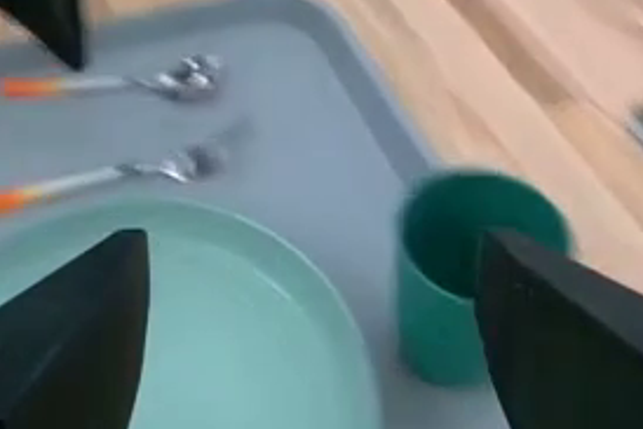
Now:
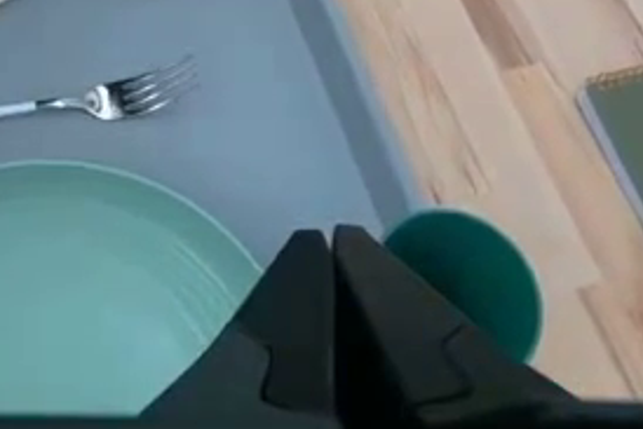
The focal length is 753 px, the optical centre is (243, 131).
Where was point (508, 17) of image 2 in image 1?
[546, 68]
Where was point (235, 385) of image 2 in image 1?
on the gripper
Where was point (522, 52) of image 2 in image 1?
[563, 93]
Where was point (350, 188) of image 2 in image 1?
hidden
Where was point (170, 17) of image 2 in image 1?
[234, 100]
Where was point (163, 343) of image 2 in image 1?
[235, 352]
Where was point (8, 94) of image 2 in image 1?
[97, 169]
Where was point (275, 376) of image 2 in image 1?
on the gripper
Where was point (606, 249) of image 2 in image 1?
out of view
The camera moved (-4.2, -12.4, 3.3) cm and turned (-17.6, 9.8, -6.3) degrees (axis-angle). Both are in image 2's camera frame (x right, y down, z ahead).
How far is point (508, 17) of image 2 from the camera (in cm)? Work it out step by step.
Match in image 1: (546, 68)
Lens distortion: small
Corrected for the turn = (546, 68) rotated by (17.6, -9.8, 6.3) degrees = (437, -140)
Shift in y = -140 − 17 = -157 px
Pixels from centre = -140 − 131 = -271 px
Depth = (focal length × move down − pixels from centre × move ahead) ÷ shift = (753 × (-12.4) − (-271) × 3.3) ÷ (-157) = (-9337.2 − (-894.3)) ÷ (-157) = -8442.9 ÷ (-157) = 53.8 cm
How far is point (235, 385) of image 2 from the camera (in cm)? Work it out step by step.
Match in image 1: it moves with the camera, so can't triangulate
Depth ≈ 6.1 cm
